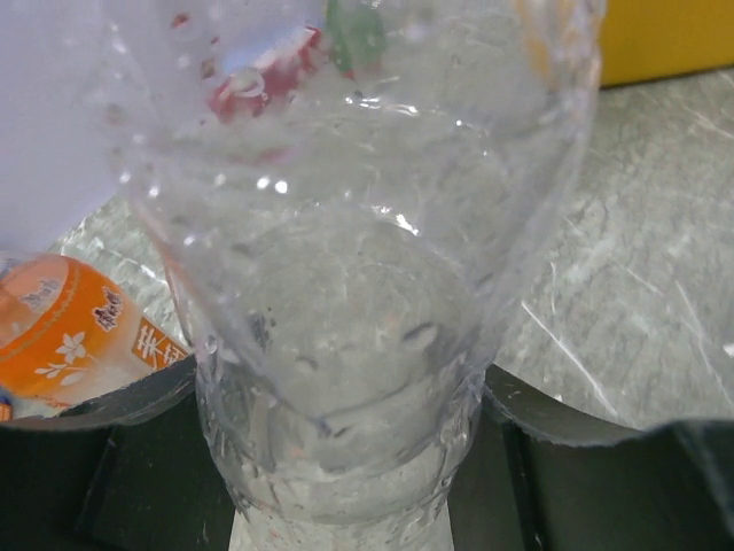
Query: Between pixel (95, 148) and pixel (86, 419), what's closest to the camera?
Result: Pixel (86, 419)
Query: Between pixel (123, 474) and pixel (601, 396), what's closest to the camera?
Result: Pixel (123, 474)
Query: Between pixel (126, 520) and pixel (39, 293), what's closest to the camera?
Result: Pixel (126, 520)
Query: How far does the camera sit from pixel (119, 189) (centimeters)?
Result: 60.4 cm
